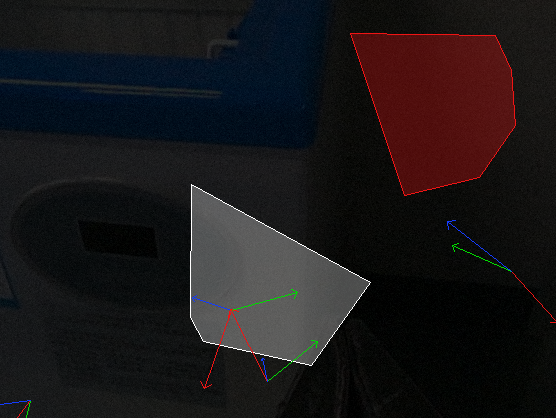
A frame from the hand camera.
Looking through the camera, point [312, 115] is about 8.8 in away.
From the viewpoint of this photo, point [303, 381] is 3.2 in away.
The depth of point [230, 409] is 13.2 in.
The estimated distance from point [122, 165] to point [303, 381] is 7.3 in.
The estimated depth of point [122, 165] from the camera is 9.8 in.
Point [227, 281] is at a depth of 10.8 in.
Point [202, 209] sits 10.0 in from the camera.
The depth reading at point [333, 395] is 3.1 in.
